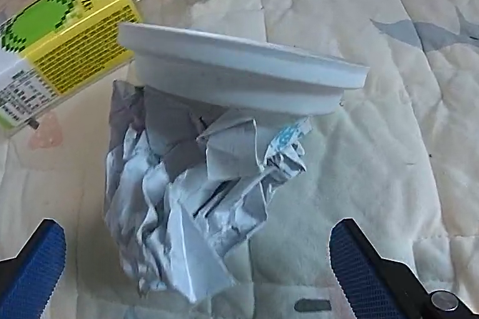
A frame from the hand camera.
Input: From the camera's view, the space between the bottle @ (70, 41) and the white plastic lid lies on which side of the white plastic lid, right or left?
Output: left
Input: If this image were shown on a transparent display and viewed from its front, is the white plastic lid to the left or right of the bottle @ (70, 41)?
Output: right
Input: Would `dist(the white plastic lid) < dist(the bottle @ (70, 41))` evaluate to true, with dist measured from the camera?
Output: yes
